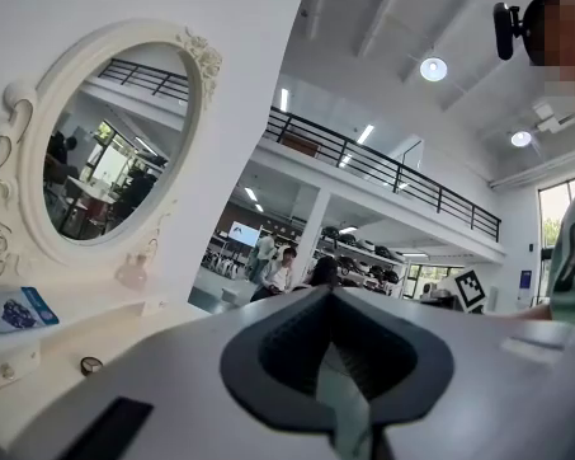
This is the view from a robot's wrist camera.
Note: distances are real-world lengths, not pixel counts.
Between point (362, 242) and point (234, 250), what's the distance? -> Best guess: 13.9 ft.
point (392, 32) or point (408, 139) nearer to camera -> Point (392, 32) is nearer.
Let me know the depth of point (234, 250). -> 20.9 ft.
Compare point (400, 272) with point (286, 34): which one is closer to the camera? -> Point (286, 34) is nearer the lens.
